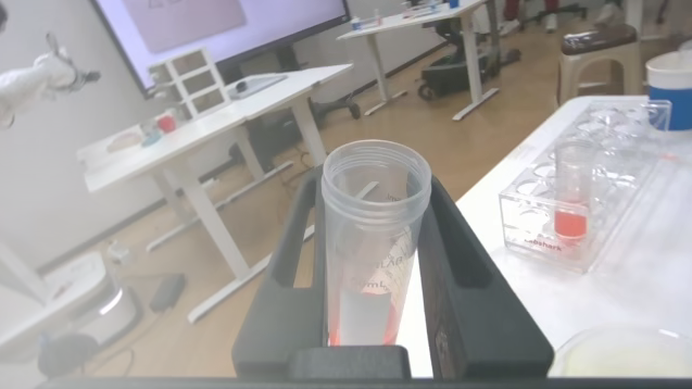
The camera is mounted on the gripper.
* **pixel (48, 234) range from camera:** 2.47 metres
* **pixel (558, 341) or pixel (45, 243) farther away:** pixel (45, 243)
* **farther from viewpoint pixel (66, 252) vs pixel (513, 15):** pixel (513, 15)
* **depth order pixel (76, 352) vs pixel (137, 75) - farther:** pixel (137, 75)
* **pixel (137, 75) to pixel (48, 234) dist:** 1.34 metres
